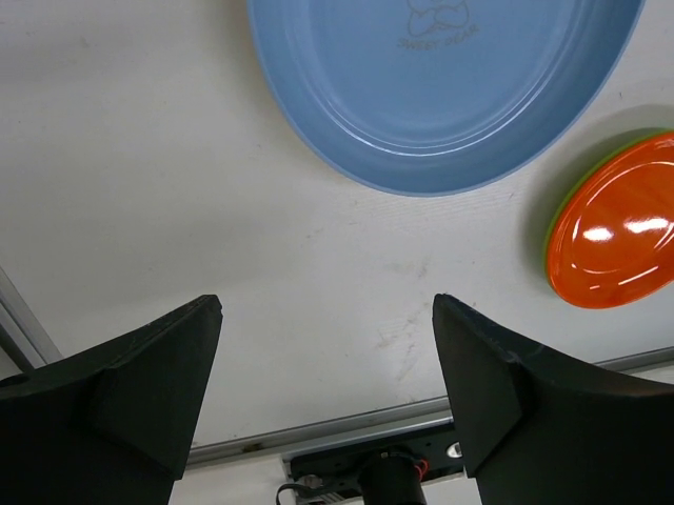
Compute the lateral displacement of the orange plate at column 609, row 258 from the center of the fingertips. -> 0.226 meters right
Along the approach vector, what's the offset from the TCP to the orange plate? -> 0.127 meters
